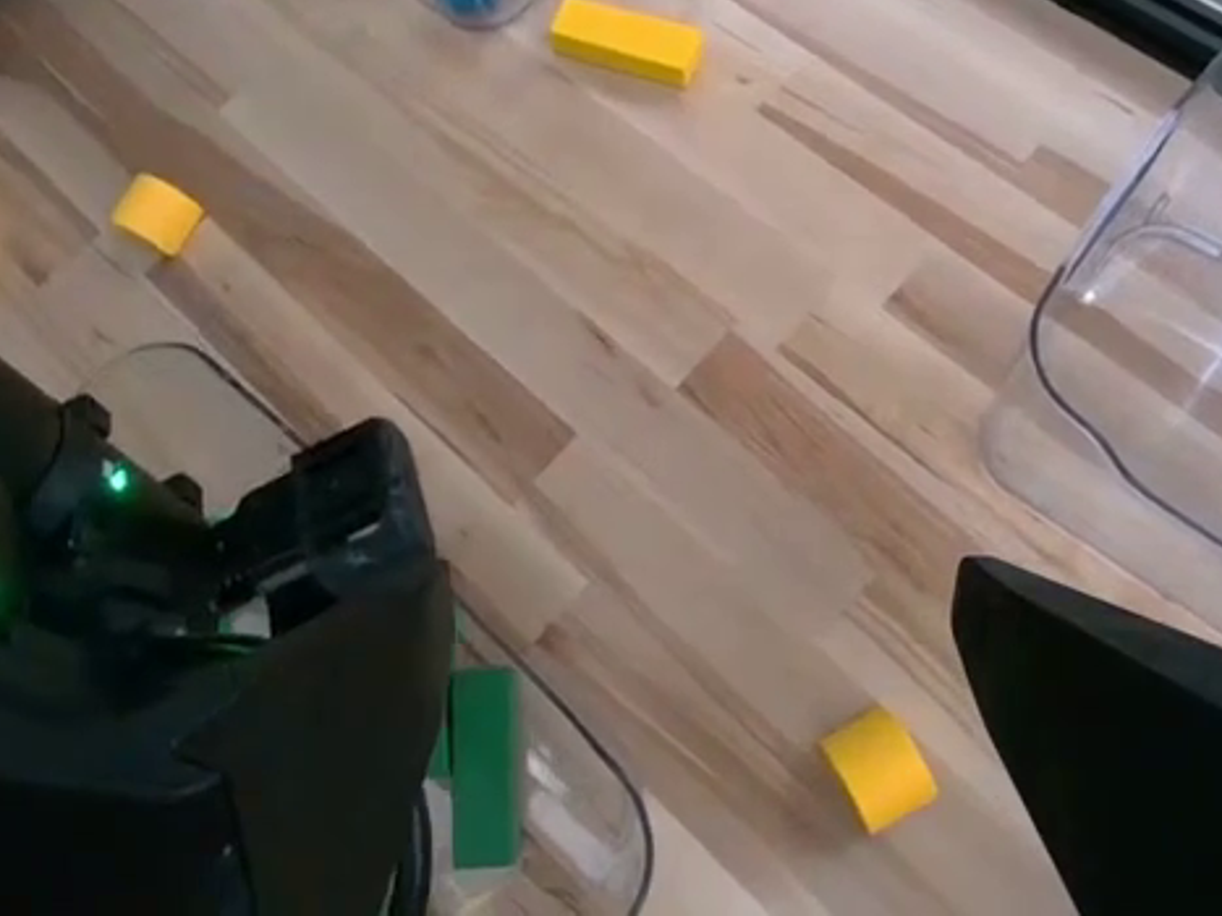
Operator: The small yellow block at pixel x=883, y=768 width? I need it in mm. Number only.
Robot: 33
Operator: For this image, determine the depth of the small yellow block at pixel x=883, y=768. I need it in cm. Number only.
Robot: 31.4
